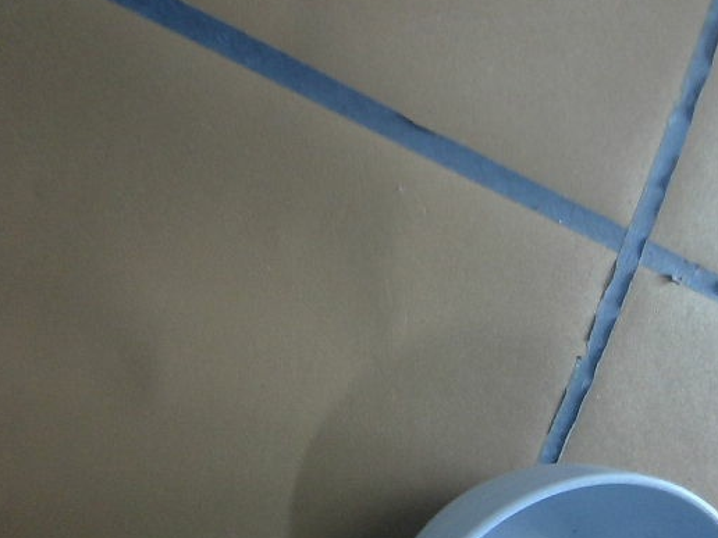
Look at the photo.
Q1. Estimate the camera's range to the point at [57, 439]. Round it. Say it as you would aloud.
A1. Twenty centimetres

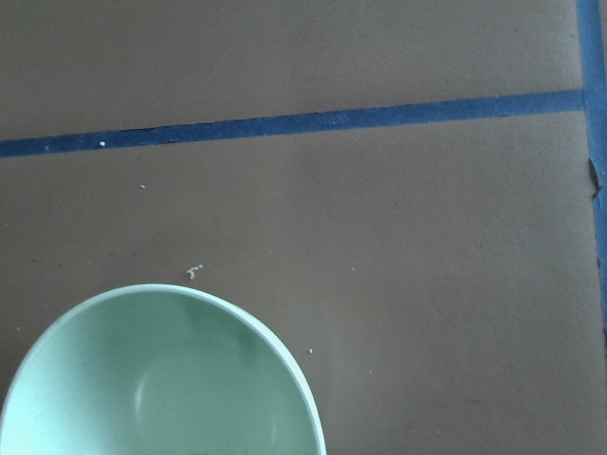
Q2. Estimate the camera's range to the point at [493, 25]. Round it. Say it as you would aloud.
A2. Twenty-one centimetres

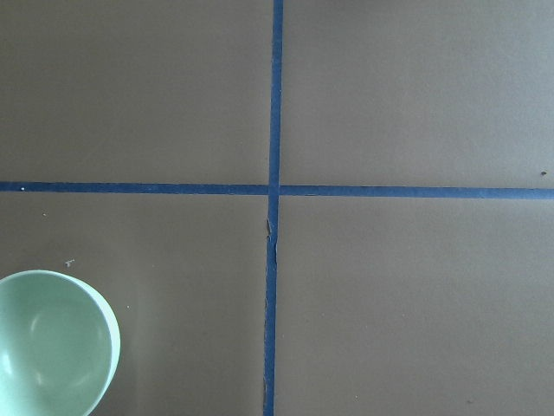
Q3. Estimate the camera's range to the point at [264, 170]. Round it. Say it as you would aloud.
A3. Forty centimetres

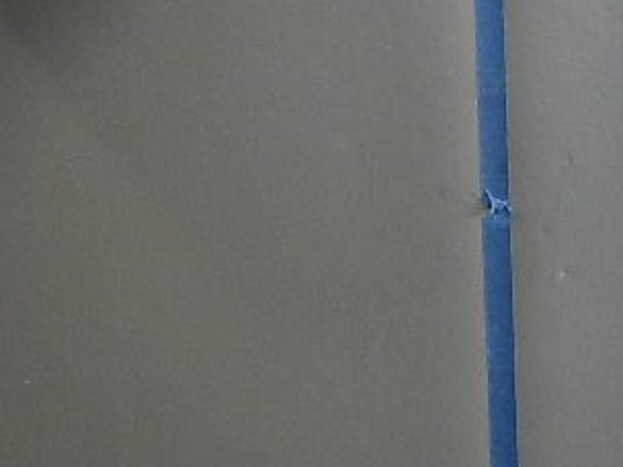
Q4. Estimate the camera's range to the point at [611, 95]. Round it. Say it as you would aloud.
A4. Thirty-three centimetres

